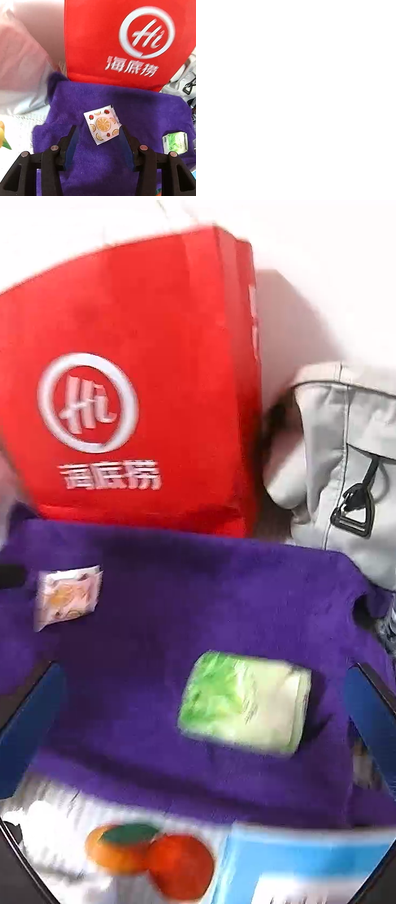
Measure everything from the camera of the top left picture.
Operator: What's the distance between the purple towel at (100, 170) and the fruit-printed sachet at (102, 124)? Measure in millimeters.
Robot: 86 millimeters.
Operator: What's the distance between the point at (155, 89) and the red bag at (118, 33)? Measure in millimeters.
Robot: 169 millimeters.
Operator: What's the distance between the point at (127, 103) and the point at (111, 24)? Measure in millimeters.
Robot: 161 millimeters.
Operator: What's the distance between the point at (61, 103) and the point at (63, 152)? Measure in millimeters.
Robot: 116 millimeters.
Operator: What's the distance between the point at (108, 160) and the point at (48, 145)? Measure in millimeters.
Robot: 105 millimeters.
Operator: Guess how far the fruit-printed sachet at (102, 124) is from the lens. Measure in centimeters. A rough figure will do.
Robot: 19 centimeters.
